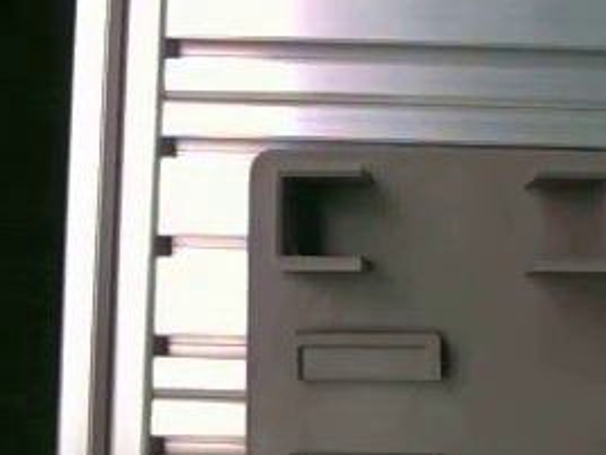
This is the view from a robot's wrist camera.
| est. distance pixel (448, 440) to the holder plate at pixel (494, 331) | 1.8 inches. |
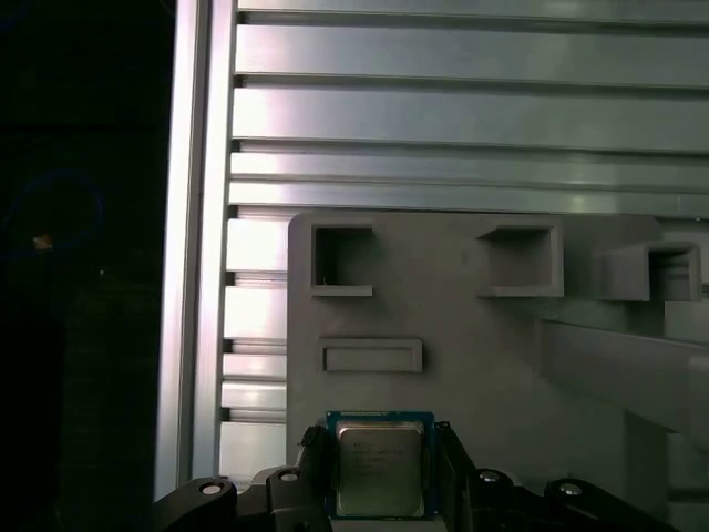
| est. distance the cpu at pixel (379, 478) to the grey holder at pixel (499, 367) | 5.2 inches. |
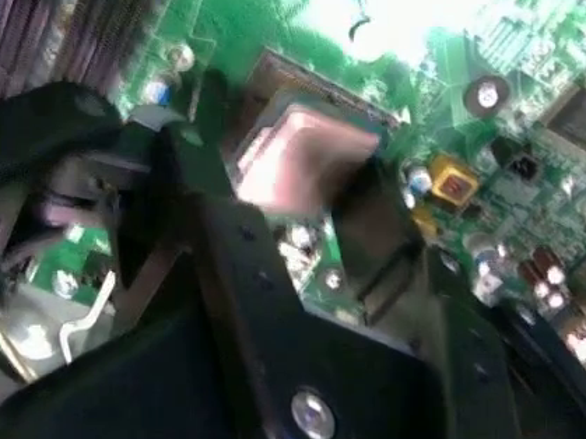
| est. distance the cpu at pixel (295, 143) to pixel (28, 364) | 5.2 inches. |
